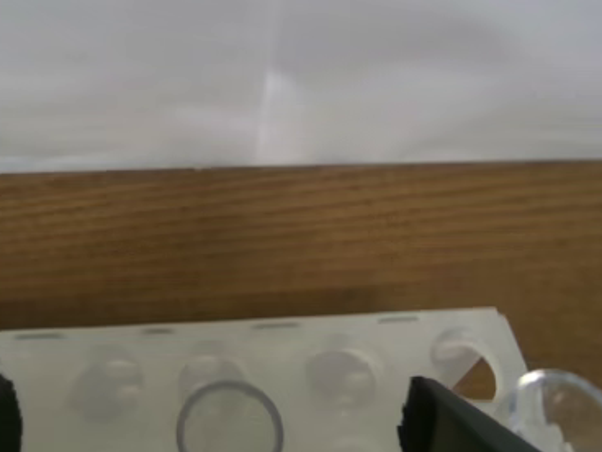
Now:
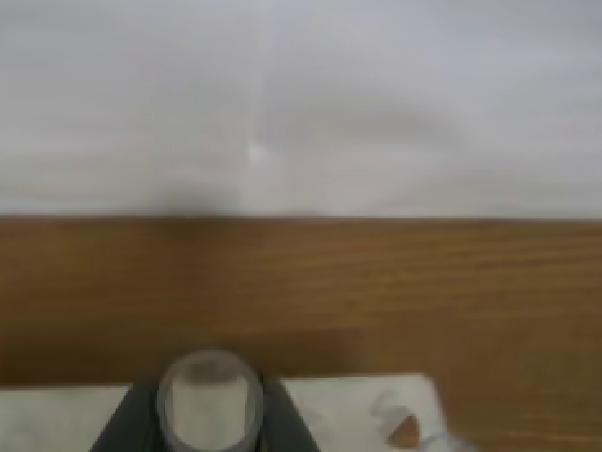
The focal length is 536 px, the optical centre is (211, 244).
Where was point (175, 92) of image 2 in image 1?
[177, 8]
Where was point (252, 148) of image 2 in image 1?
[269, 78]
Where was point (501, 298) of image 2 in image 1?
[565, 247]
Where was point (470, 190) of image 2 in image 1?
[522, 125]
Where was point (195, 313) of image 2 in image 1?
[209, 273]
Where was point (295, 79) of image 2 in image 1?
out of view
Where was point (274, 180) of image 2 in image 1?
[295, 119]
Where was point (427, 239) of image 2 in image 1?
[473, 185]
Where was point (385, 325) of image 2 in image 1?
[431, 280]
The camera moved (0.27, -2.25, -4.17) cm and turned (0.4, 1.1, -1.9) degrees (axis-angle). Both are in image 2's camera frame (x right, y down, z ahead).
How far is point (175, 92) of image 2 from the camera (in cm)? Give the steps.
Match in image 1: (177, 8)
Lens distortion: small
With the camera's turn undone = (177, 8) rotated by (-0.4, -1.1, 1.9) degrees = (175, 11)
Disparity in y = 11 - 92 = -81 px
Pixels from centre = 11 - 244 = -233 px
Depth = (focal length * move down - pixels from centre * move ahead) / disparity = (536 * (-2.25) - (-233) * (-4.17)) / (-81) = (-1206 - 971.61) / (-81) = -2177.61 / (-81) = 26.9 cm
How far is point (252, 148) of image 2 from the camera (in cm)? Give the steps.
Match in image 1: (269, 78)
Lens distortion: small
With the camera's turn undone = (269, 78) rotated by (-0.4, -1.1, 1.9) degrees = (264, 84)
Disparity in y = 84 - 148 = -64 px
Pixels from centre = 84 - 244 = -160 px
Depth = (focal length * move down - pixels from centre * move ahead) / disparity = (536 * (-2.25) - (-160) * (-4.17)) / (-64) = (-1206 - 667.2) / (-64) = -1873.2 / (-64) = 29.3 cm
